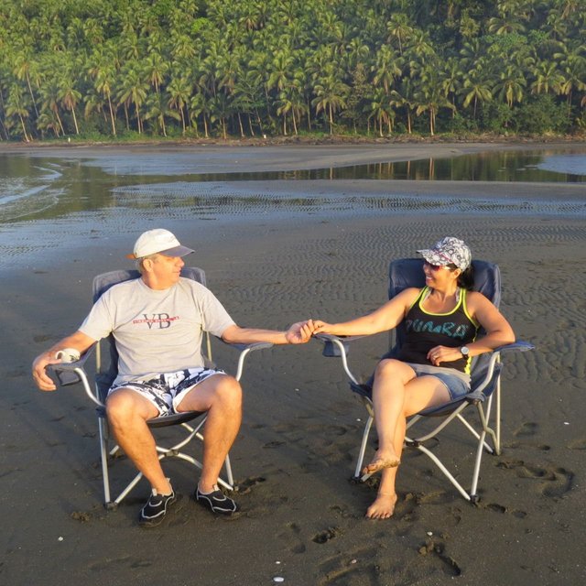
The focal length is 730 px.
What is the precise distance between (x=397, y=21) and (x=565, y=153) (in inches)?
1457

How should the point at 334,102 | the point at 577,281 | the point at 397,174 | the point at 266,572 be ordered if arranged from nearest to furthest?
the point at 266,572 → the point at 577,281 → the point at 397,174 → the point at 334,102

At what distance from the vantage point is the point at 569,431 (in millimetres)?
4441

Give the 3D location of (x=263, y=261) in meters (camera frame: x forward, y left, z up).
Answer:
(9.71, 0.40, 0.42)

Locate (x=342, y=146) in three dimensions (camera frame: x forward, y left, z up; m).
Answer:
(52.59, -3.61, 10.63)

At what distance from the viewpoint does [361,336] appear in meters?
4.29

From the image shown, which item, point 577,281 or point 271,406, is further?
point 577,281

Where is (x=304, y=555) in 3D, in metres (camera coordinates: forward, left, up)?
(3.26, -0.05, -1.18)

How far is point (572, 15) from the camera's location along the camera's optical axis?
2667 inches

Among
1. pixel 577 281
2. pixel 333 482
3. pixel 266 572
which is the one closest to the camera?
pixel 266 572

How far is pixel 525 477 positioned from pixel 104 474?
7.29 feet

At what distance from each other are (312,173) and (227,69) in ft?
153

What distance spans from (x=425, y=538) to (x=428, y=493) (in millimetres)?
467

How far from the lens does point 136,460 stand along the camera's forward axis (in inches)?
141

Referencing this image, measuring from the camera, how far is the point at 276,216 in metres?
14.3

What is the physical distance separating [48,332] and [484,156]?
110 ft

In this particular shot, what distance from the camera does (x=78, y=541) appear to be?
3.42m

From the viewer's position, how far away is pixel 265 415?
4.88 meters

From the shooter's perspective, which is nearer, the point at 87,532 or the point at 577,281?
the point at 87,532

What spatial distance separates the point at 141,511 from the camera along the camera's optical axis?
11.9ft

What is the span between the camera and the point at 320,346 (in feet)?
20.2

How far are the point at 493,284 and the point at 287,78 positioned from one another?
66756 mm

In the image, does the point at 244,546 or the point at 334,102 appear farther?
the point at 334,102
